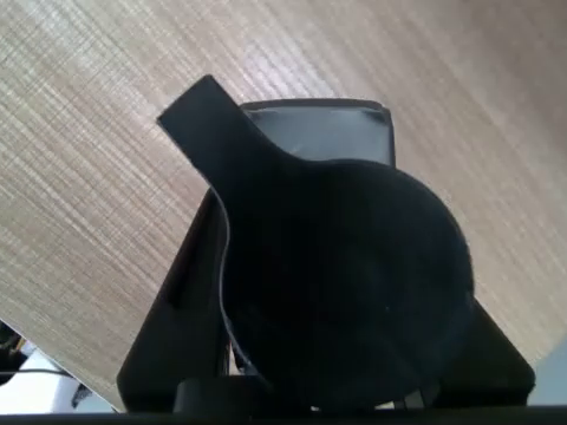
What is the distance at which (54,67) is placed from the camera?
165 millimetres

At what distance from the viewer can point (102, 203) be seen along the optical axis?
0.582ft

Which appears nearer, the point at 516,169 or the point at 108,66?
the point at 108,66

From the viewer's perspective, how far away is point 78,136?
0.562 ft

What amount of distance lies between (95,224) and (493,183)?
0.681 ft

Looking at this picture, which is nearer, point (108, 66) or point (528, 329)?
point (108, 66)

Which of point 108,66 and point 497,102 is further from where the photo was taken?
point 497,102

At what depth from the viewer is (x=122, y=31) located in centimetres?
16.8

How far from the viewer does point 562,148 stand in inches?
8.72

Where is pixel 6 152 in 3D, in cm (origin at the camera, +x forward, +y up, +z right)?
(16.6, 2.7, -12.5)

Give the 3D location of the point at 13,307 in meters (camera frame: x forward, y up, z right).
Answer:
(0.176, -0.046, -0.130)

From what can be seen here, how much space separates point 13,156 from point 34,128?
16 mm

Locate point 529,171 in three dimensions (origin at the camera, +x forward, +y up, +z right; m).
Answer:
(0.219, 0.023, 0.135)

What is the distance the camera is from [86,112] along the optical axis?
0.170 m

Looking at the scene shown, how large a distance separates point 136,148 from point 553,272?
23.8 centimetres

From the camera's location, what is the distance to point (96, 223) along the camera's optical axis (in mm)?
178

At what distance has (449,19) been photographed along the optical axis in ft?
0.651

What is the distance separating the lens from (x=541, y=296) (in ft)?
0.749

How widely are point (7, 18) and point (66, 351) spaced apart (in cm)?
15.7

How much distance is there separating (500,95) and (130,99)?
0.620ft
